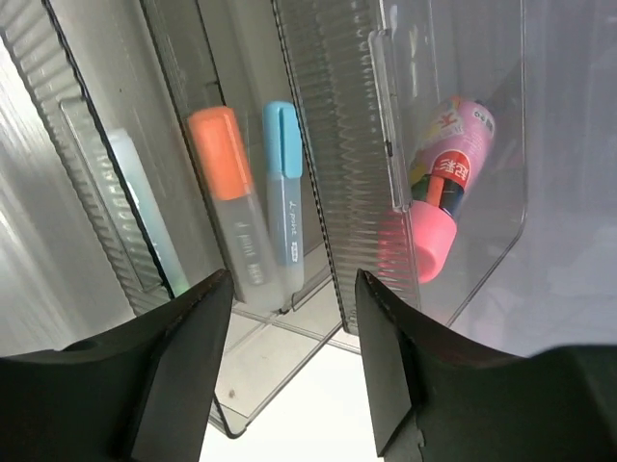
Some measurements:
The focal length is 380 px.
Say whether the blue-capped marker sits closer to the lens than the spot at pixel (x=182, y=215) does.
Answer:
yes
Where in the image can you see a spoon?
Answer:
I don't see the spoon anywhere in the frame.
